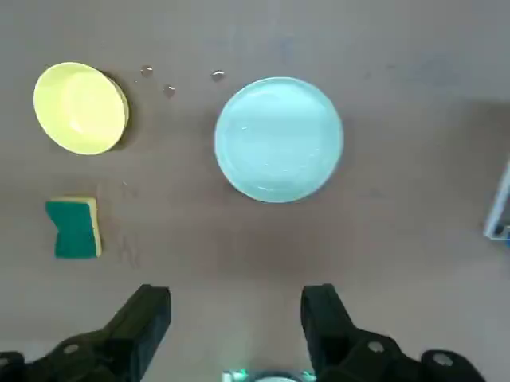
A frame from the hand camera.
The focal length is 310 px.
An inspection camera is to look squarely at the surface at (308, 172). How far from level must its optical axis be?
75 degrees.
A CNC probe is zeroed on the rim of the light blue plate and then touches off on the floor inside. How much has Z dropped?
1.2 cm.
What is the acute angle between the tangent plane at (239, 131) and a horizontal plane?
6 degrees.
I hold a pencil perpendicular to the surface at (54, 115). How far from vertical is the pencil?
66 degrees.
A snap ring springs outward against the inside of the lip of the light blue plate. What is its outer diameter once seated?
17.1 cm.
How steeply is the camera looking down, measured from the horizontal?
69 degrees.
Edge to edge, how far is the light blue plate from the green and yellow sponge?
20.8 cm.
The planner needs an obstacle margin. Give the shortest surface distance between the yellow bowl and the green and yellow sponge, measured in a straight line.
8.3 cm.
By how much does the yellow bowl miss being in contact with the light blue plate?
11.8 cm.
